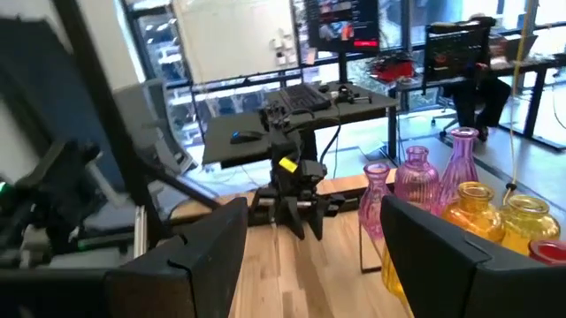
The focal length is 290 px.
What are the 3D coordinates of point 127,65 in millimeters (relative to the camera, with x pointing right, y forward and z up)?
(-1717, 3049, 1007)

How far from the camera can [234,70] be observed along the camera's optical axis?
321.7 centimetres

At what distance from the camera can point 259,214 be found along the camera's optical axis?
2.496 feet

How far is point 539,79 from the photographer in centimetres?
239.7

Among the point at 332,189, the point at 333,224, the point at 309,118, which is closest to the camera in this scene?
the point at 333,224

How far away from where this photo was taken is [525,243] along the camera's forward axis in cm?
31.0

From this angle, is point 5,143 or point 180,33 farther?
point 180,33

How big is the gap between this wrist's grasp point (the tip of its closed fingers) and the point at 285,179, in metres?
0.459

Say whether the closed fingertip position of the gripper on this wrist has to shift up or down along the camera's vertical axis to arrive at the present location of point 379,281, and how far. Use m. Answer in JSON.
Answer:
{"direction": "down", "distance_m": 0.211}

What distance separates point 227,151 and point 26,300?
1.093 m

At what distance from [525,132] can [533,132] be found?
6.7 cm

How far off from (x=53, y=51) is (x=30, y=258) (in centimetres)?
286.1

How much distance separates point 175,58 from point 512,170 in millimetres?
3394

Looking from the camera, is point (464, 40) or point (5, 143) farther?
point (5, 143)

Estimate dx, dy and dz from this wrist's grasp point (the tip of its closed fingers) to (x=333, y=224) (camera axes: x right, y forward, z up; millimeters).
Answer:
(102, 605, -142)

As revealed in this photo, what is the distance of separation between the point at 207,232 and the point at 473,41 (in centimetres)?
250.3

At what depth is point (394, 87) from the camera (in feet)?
7.650

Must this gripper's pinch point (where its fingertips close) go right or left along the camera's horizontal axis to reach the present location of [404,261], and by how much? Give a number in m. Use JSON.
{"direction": "right", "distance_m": 0.025}

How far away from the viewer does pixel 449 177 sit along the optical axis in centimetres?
42.3

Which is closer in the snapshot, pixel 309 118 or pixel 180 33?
pixel 309 118

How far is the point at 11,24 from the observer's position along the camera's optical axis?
2292mm

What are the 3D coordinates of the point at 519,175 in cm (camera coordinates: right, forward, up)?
(180.3, 222.5, -12.0)

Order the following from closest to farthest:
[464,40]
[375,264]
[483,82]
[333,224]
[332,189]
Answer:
1. [375,264]
2. [333,224]
3. [332,189]
4. [464,40]
5. [483,82]

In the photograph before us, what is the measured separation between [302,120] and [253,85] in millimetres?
2354

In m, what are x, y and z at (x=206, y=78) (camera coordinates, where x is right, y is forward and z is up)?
(-0.922, 3.231, 0.921)

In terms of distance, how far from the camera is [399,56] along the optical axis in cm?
243.7

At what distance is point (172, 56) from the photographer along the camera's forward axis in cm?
316.6
